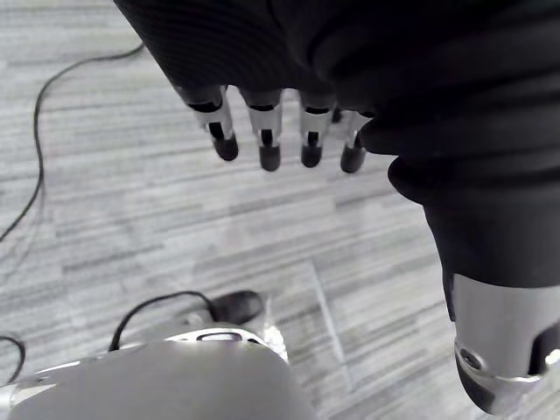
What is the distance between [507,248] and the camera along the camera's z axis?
80mm

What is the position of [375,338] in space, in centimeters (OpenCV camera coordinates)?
(21.4, 29.1, 64.7)

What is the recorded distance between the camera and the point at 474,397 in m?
0.138

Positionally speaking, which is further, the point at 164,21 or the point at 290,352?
the point at 290,352

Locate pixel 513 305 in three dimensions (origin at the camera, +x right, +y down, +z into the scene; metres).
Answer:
(0.078, 0.030, 0.092)

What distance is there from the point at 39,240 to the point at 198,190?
310 mm

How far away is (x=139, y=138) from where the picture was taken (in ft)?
2.041

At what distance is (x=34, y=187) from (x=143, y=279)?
285 millimetres

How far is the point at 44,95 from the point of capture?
58.6 centimetres

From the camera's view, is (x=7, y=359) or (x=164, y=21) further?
(x=7, y=359)

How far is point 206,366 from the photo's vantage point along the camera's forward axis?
202 millimetres

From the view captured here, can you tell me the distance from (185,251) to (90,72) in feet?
1.603

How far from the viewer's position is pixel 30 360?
45.9 cm

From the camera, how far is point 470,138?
0.064 metres

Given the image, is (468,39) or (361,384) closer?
(468,39)

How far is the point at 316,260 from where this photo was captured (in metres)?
0.660

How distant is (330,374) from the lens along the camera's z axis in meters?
0.592

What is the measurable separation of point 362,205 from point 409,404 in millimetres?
494

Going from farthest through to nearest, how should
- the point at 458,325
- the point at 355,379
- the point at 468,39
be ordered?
the point at 355,379 → the point at 458,325 → the point at 468,39

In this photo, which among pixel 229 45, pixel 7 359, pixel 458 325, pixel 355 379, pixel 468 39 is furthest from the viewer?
pixel 355 379

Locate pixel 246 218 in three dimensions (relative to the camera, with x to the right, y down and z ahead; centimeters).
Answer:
(-10.0, 0.0, 64.1)

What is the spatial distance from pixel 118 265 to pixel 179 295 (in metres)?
0.135

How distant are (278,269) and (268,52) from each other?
1.907 ft
